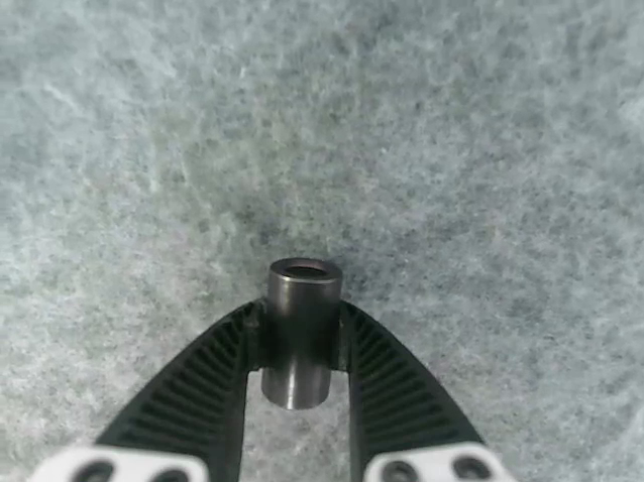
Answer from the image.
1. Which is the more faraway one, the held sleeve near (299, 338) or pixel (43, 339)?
Pixel (43, 339) is more distant.
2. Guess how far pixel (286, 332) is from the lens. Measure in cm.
The depth is 11.0 cm.
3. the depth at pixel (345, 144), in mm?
Close to 117 mm.
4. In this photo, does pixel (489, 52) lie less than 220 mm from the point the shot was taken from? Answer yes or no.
Yes
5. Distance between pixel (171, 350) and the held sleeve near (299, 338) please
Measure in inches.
Best guess: 1.9 in.
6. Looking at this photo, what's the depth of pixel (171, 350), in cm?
Approximately 13.6 cm.
